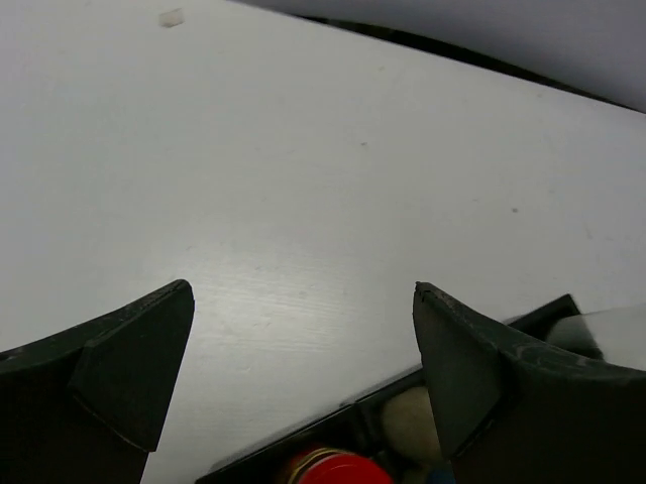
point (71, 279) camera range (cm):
34.2
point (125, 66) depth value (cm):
41.9
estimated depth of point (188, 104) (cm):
42.3
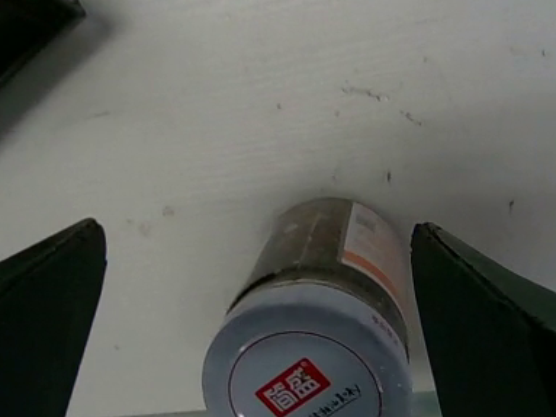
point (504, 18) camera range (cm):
20.9
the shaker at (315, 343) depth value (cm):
15.9
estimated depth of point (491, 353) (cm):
9.6
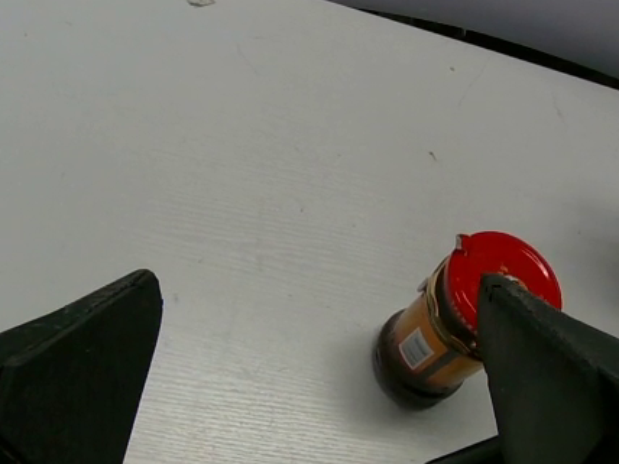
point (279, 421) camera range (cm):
36.7
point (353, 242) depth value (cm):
44.6
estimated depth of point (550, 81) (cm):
60.0
